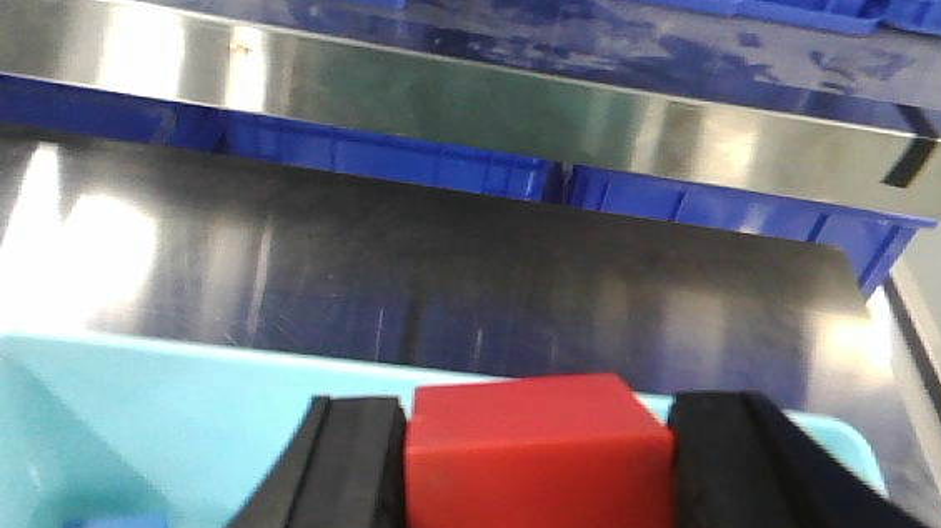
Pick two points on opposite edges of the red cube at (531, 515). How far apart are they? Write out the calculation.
Physical size: about 3.2 cm
Edge pixels: (408, 517), (671, 513)
Apparent size = sqrt((671 - 408)^2 + (517 - 513)^2) = 263 px
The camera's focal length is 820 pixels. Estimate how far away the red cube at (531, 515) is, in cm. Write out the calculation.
Depth = focal length * physical size / apparent size = 820 * 3.2 / 263 = 10.0 cm
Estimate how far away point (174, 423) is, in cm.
30.5
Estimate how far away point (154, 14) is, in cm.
44.6
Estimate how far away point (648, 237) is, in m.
0.537
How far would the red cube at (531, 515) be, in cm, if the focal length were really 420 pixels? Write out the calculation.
Depth = focal length * physical size / apparent size = 420 * 3.2 / 263 = 5.1 cm
